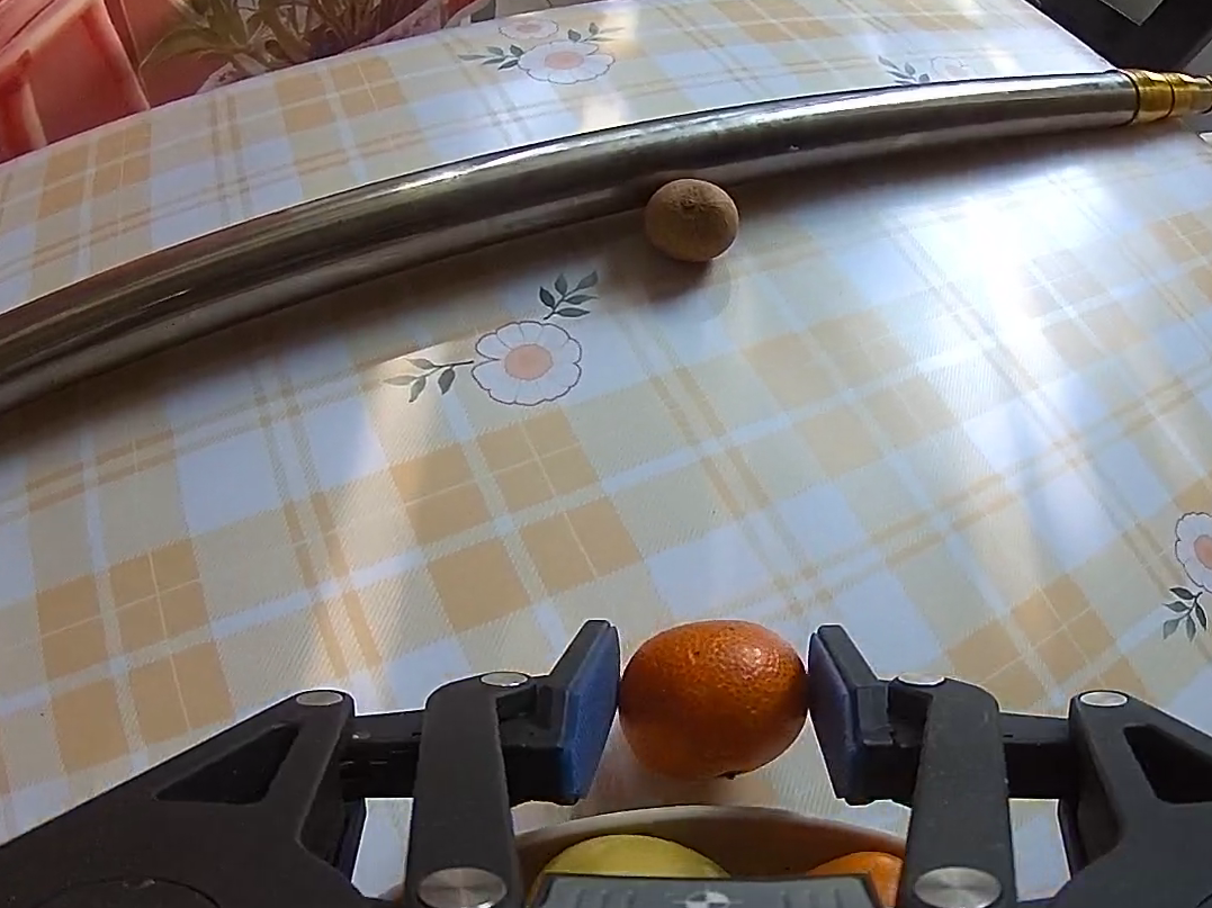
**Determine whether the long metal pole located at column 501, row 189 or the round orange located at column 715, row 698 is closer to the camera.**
round orange

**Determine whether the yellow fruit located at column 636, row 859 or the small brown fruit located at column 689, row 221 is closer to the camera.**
yellow fruit

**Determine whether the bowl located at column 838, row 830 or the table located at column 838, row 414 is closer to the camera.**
bowl

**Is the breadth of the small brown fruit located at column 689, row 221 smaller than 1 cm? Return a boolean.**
False

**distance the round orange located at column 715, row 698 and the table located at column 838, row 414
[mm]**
119

